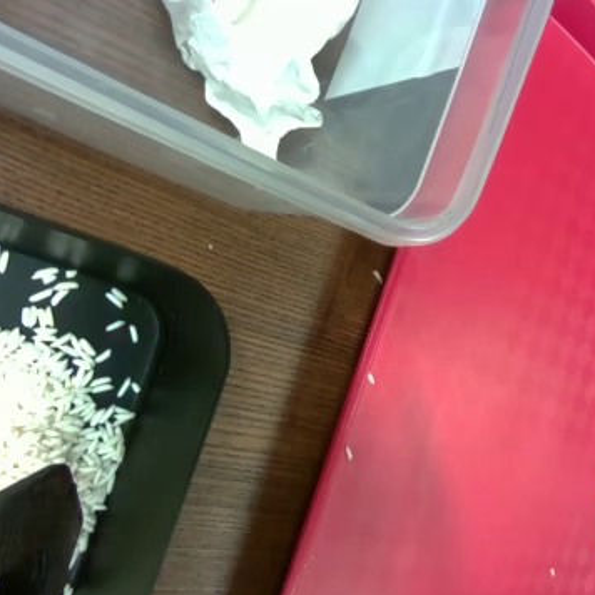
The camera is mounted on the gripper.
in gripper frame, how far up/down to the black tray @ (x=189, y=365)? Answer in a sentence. Shift 2.0 cm down.
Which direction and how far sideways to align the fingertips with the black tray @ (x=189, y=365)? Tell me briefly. 4.8 cm to the left, approximately.
